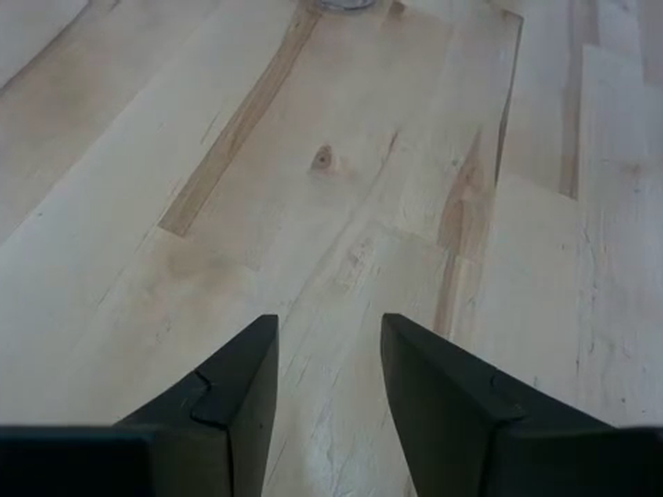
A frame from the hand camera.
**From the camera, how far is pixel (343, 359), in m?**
0.163 metres

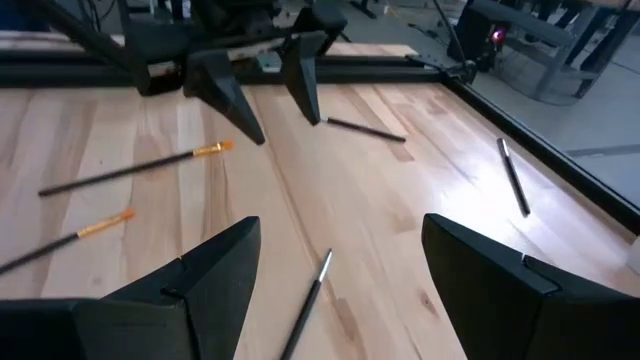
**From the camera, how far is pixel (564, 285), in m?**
0.061 metres

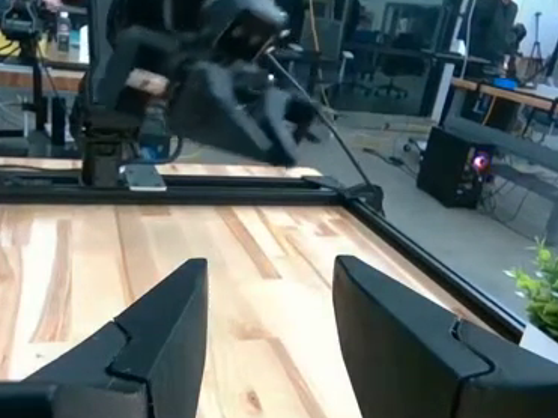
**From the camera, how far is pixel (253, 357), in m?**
0.412 metres

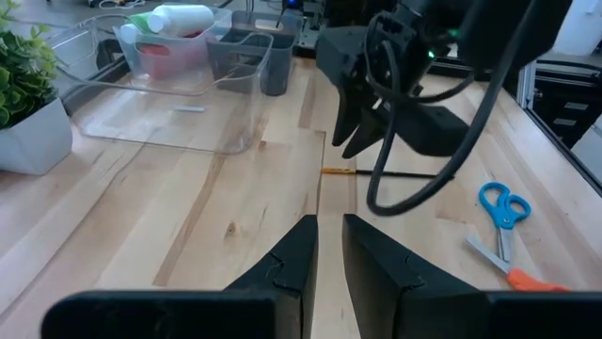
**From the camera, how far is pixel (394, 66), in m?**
0.248 metres

